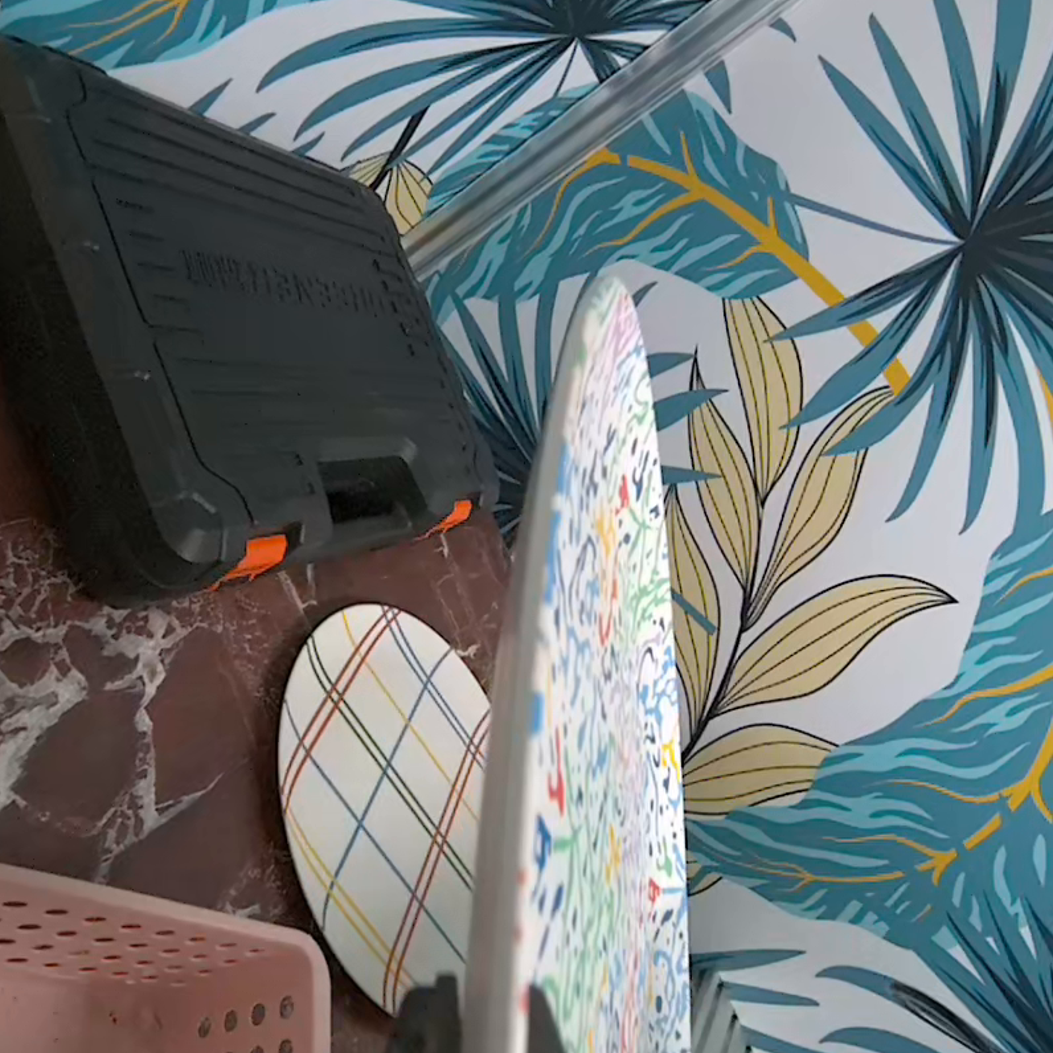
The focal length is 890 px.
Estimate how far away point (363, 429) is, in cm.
57.6
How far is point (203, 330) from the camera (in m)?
0.476
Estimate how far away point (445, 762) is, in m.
0.633
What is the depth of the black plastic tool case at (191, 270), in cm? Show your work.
True size ≈ 27.2 cm
Edge pixels: (125, 86), (296, 561)
Size in pixels = sqrt((296 - 125)^2 + (561 - 86)^2) = 505 px
Distance from the camera = focal length * true size / size in pixels = 890 * 27.2 / 505 = 47.9 cm
